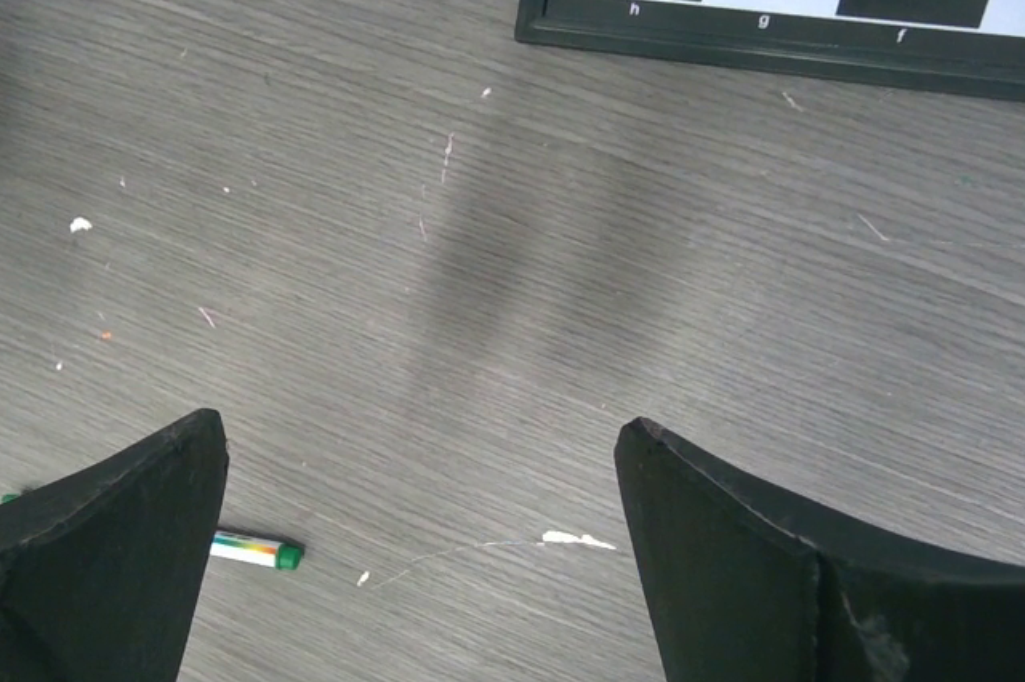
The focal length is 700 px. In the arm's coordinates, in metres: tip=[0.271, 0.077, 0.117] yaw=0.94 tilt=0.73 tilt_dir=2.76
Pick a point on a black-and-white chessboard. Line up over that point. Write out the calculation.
Black-and-white chessboard: at (992, 26)
Going straight down, the gripper lands at: (487, 347)
Offset right in the picture: about 0.137 m
Offset up in the picture: about 0.095 m
Picture right, in the arm's axes = (cos(yaw), sin(yaw)) = (cos(0.94), sin(0.94)) = (0.590, 0.808)
Picture up, in the arm's axes = (-sin(yaw), cos(yaw)) = (-0.808, 0.590)
Move = offset right * picture right + offset up * picture up = 0.137 * (0.590, 0.808) + 0.095 * (-0.808, 0.590) = (0.004, 0.167) m
New position = tip + move = (0.271, 0.077) + (0.004, 0.167) = (0.275, 0.244) m
Length of the move = sqrt(0.004^2 + 0.167^2) = 0.167 m
Already lined up (within 0.02 m)? 0.167 >= 0.02, so no
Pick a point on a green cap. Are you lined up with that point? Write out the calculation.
Green cap: at (289, 554)
Going straight down, the gripper lands at: (487, 347)
Offset right in the picture: about -0.081 m
Offset up in the picture: about -0.089 m
Picture right, in the arm's axes = (cos(yaw), sin(yaw)) = (cos(0.94), sin(0.94)) = (0.590, 0.808)
Picture up, in the arm's axes = (-sin(yaw), cos(yaw)) = (-0.808, 0.590)
Move = offset right * picture right + offset up * picture up = -0.081 * (0.590, 0.808) + (-0.089) * (-0.808, 0.590) = (0.024, -0.118) m
New position = tip + move = (0.271, 0.077) + (0.024, -0.118) = (0.295, -0.041) m
Length of the move = sqrt(0.024^2 + (-0.118)^2) = 0.120 m
Lined up (within 0.02 m)? 0.120 >= 0.02, so no
